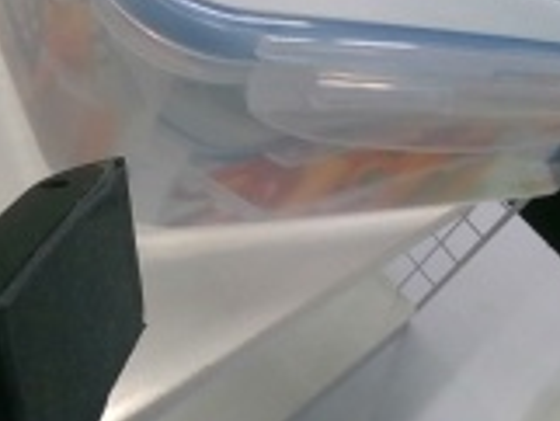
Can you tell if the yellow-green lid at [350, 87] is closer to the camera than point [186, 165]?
I can't answer that: there isn't a yellow-green lid in the photo.

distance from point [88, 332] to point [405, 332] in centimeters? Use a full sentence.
As the crow flies, point [88, 332] to point [405, 332] is 41.6 centimeters.

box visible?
yep

